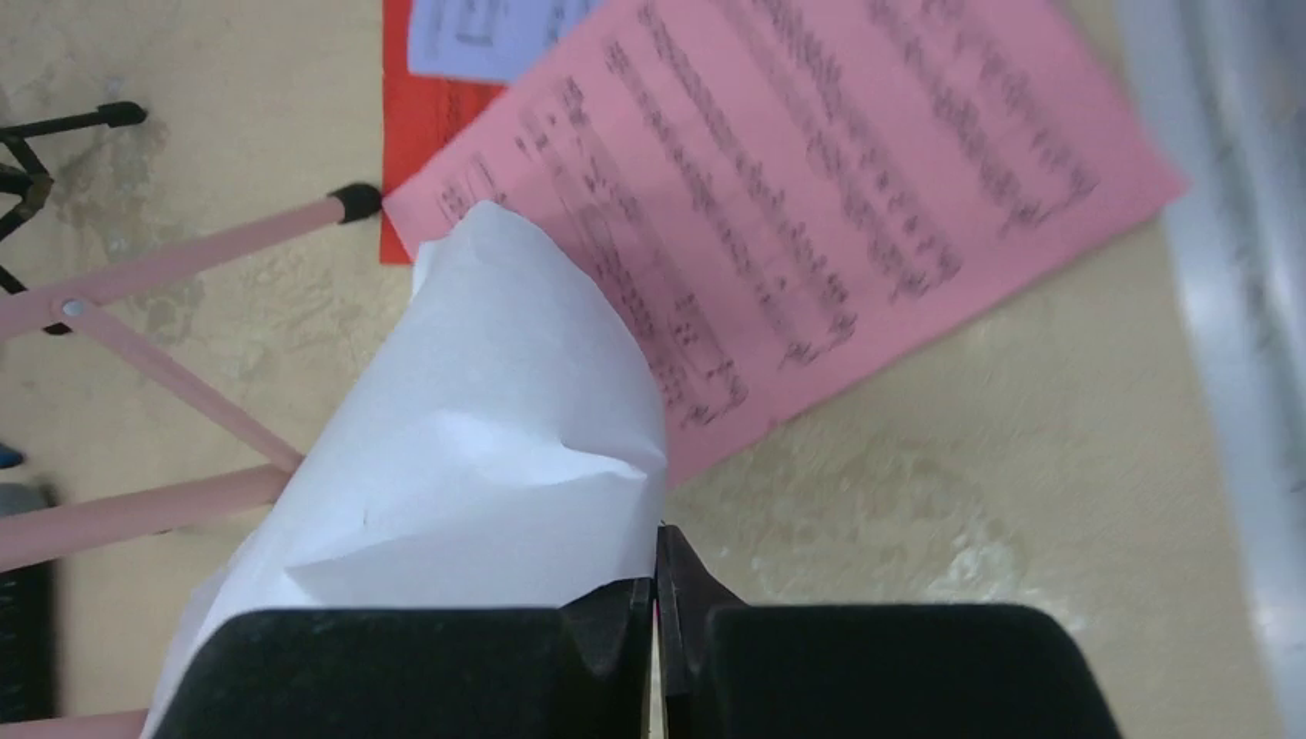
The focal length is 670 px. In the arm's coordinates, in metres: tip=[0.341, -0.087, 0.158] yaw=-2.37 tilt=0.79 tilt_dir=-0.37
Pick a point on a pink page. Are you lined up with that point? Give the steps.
Pink page: at (809, 170)
Where the gripper would land if lowered straight down: (795, 448)
Gap right in the picture ~ 0.007 m
Gap up in the picture ~ 0.119 m
Picture right, in the arm's axes = (cos(yaw), sin(yaw)) = (cos(-2.37), sin(-2.37)) = (-0.717, -0.697)
Picture up, in the arm's axes = (-sin(yaw), cos(yaw)) = (0.697, -0.717)
Move = gap right * picture right + gap up * picture up = 0.007 * (-0.717, -0.697) + 0.119 * (0.697, -0.717) = (0.078, -0.090) m
New position = tip + move = (0.341, -0.087) + (0.078, -0.090) = (0.419, -0.177) m
Length of the move = sqrt(0.078**2 + (-0.090)**2) = 0.119 m
Lined up (within 0.02 m)? 0.119 >= 0.02, so no
